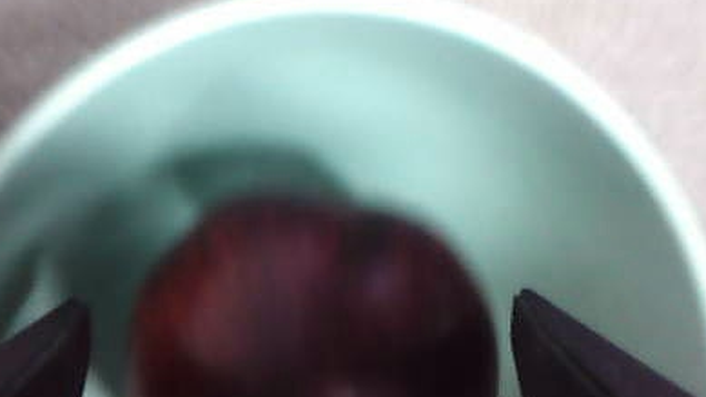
**Question:** Estimate how far from the lens the plum @ (x=318, y=365) is. Round it.
**Answer:** 12 centimetres

